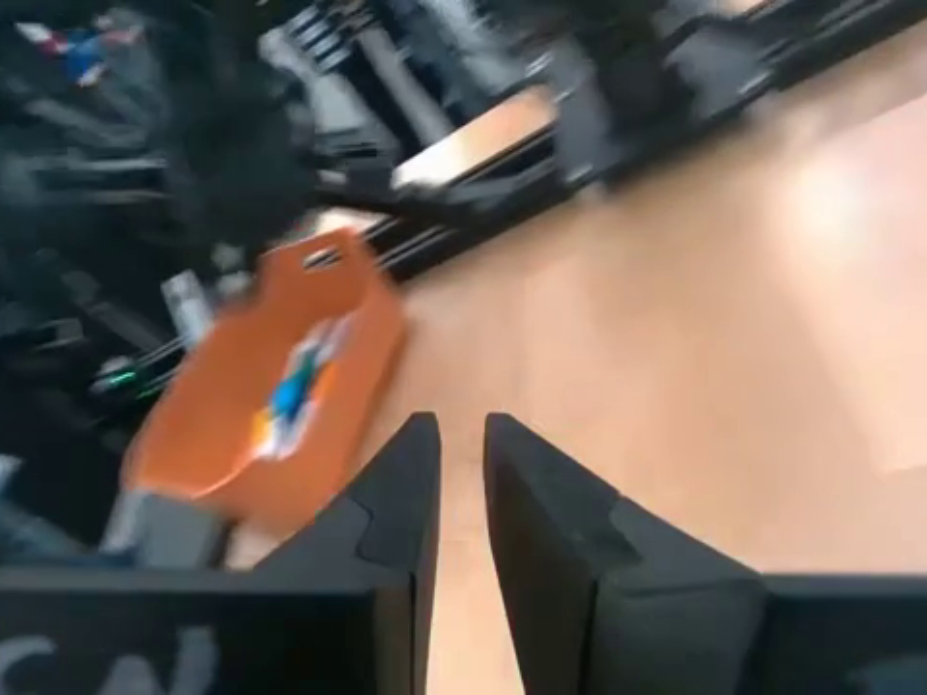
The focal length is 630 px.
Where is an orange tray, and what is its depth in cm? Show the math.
Pixel: (190, 462)
Edges: (209, 507), (372, 258)
Span in pixels = √((372 - 209)² + (507 - 258)²) = 298 px
Actual span ≈ 19.6 cm
Depth = focal length · actual span / span in pixels = 630 · 19.6 / 298 = 41.4 cm
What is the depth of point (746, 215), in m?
0.344
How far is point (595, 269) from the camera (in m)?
0.391
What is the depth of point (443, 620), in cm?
30.4
